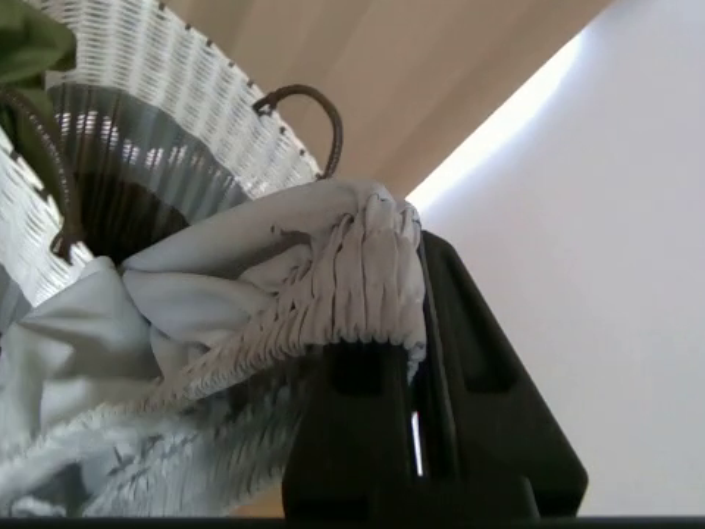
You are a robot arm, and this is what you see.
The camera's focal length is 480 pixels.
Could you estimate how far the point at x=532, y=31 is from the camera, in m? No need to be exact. 0.79 metres.
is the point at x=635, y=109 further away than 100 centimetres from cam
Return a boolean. False
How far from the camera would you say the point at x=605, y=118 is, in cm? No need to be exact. 71 centimetres.
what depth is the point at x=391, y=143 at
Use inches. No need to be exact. 40 inches.
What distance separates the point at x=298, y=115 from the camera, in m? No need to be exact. 0.94 metres.
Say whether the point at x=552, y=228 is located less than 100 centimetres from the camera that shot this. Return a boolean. True
